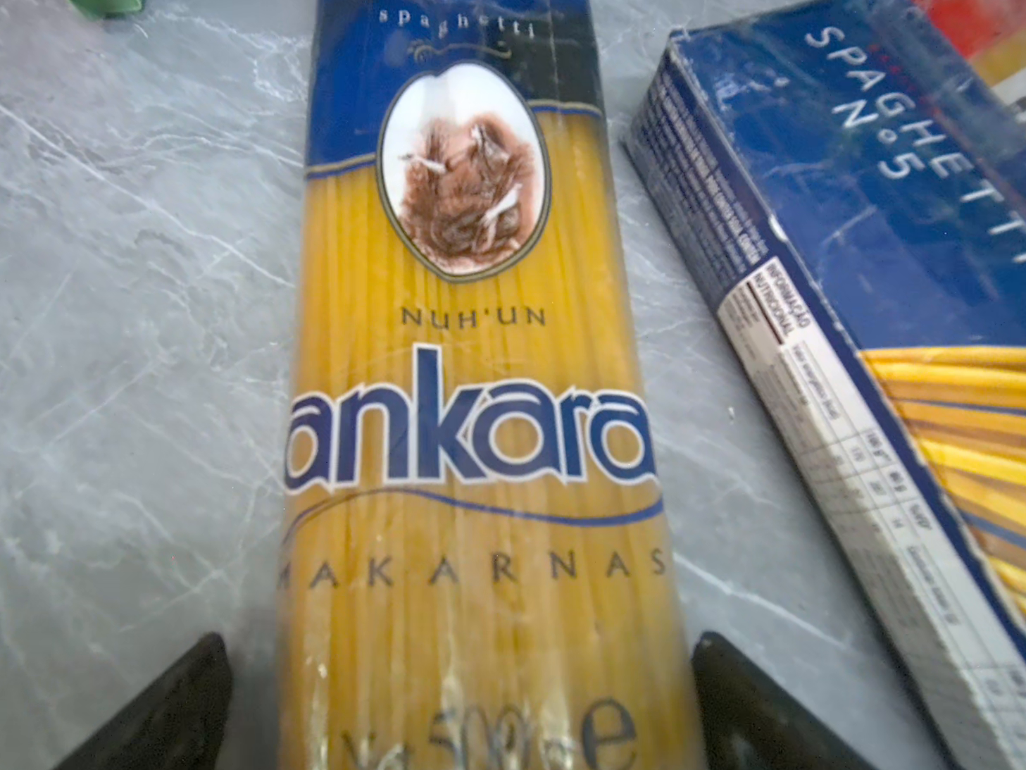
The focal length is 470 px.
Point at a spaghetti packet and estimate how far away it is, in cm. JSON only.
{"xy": [487, 680], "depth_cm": 7.2}
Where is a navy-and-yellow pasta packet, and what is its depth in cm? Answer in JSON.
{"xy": [928, 292], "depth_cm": 8.8}
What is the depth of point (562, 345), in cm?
8.9
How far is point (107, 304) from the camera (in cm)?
12.5
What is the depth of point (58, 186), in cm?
13.6
